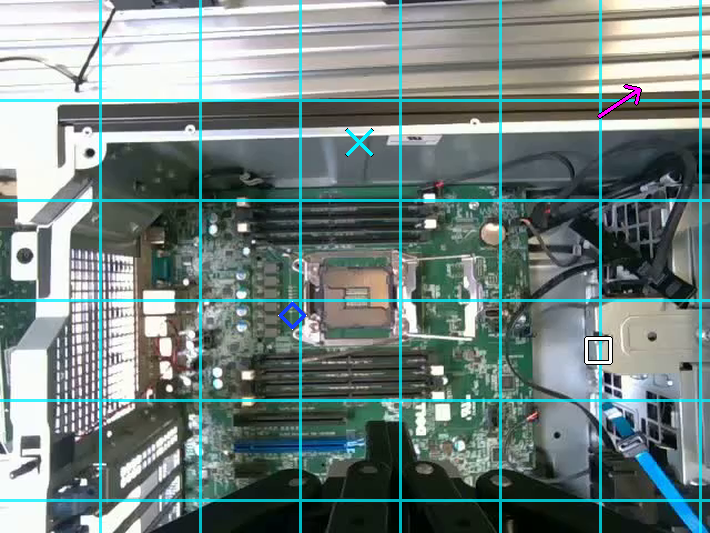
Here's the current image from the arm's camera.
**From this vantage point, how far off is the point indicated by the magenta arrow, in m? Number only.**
0.368

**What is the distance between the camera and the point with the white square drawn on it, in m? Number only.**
0.273

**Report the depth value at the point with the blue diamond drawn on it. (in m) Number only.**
0.356

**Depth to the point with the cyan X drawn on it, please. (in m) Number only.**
0.250

